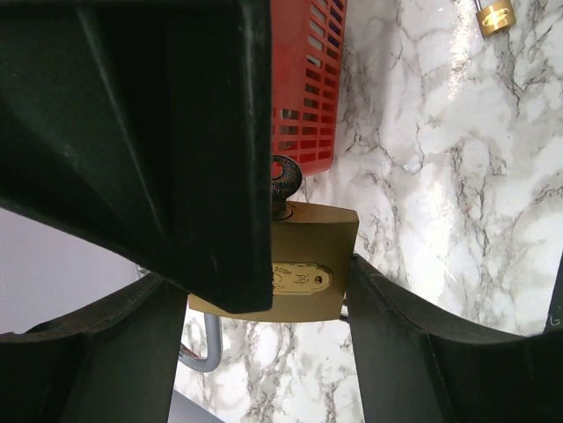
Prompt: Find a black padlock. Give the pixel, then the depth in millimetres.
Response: No black padlock in view

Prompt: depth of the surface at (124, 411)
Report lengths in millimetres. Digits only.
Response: 80

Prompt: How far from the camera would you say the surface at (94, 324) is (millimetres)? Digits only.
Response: 75

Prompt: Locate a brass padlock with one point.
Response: (312, 246)

